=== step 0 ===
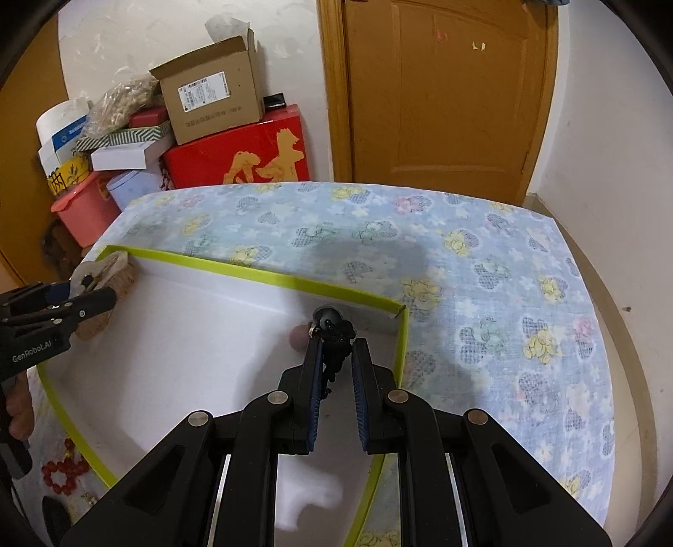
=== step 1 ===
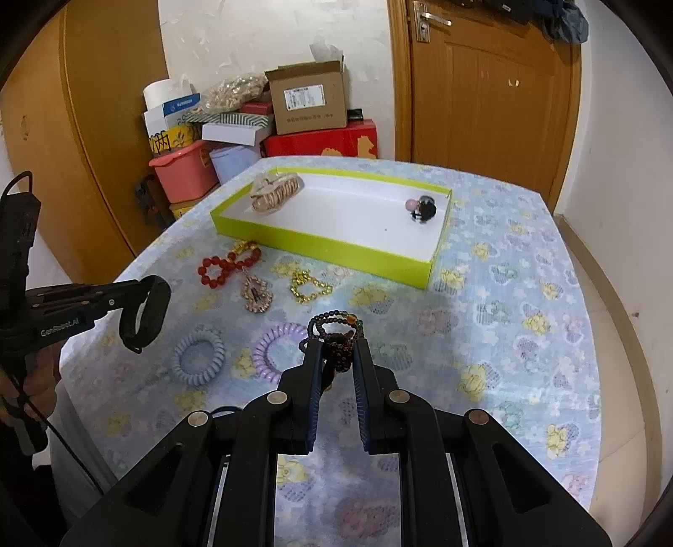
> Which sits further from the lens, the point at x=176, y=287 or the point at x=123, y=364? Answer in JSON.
{"value": "point at x=176, y=287"}
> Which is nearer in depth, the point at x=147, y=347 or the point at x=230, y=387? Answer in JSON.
{"value": "point at x=230, y=387"}
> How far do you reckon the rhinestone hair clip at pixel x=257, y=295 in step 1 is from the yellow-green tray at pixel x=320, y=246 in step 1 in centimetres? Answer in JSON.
{"value_cm": 7.5}
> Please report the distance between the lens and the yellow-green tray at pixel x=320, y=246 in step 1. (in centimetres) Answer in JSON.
{"value_cm": 24.7}
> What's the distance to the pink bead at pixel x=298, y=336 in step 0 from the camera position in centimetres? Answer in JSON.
{"value_cm": 14.0}
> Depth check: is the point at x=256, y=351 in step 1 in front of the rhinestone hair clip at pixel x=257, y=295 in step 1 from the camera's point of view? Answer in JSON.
{"value": true}
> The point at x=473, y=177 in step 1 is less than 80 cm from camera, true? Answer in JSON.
{"value": true}
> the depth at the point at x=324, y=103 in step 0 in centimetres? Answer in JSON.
{"value_cm": 66.3}
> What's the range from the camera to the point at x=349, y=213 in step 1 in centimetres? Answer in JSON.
{"value_cm": 32.0}
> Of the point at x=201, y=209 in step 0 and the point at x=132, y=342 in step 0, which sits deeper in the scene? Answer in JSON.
{"value": "point at x=201, y=209 in step 0"}
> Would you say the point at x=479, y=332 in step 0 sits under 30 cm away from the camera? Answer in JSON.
{"value": true}
